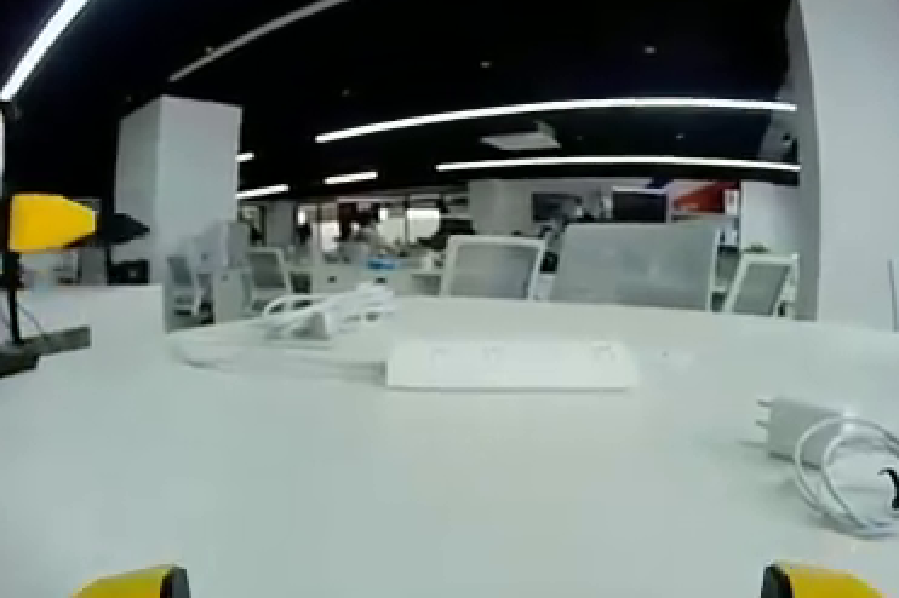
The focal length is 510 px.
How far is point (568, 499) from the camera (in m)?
0.22
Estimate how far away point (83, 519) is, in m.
0.17
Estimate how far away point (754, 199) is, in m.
4.28
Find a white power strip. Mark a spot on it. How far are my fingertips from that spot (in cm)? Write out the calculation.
Where the fingertips would meet: pixel (519, 562), depth ≈ 12.8 cm
White power strip: pixel (422, 366), depth ≈ 39.7 cm
Ahead = object depth - fingertip depth = 39.7 - 12.8 = 26.9 cm
Right of the fingertips ≈ -5.4 cm
Down from the fingertips ≈ -4.5 cm
Straight-line distance = sqrt(ahead^2 + right^2 + down^2) = sqrt(26.9^2 + (-5.4)^2 + (-4.5)^2) = 27.8 cm
